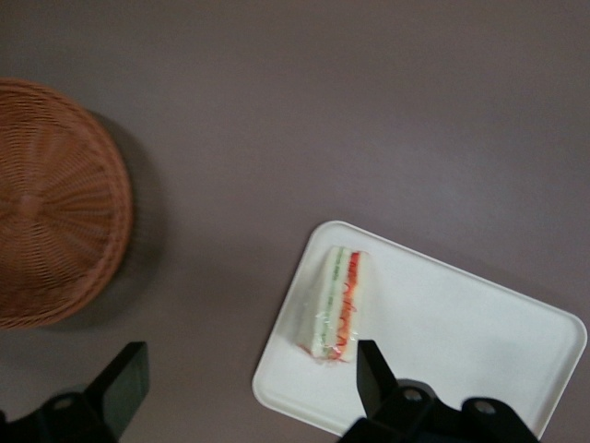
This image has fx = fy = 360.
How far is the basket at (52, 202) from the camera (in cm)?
42.1
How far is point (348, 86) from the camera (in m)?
0.45
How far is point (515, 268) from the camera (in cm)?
45.6
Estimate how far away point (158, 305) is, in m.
0.48
